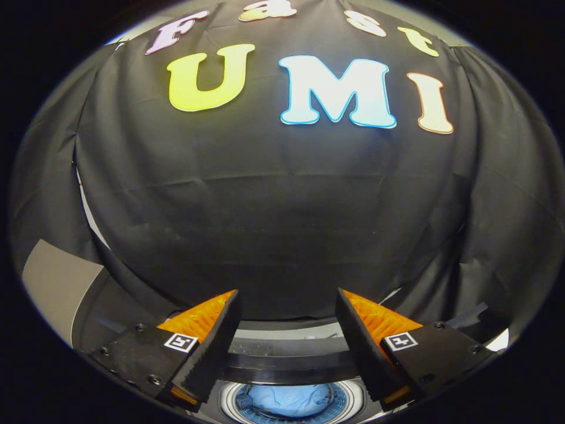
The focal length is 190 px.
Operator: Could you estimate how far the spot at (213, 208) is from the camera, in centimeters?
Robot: 60.3 centimeters
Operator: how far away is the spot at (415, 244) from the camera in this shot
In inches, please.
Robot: 25.2 inches
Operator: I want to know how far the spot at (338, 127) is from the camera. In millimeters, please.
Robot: 482 millimeters
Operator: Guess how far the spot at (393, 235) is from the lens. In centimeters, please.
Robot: 61.6 centimeters
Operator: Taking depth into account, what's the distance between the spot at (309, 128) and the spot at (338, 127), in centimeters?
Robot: 8.2 centimeters
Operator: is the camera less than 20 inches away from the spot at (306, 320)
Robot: no
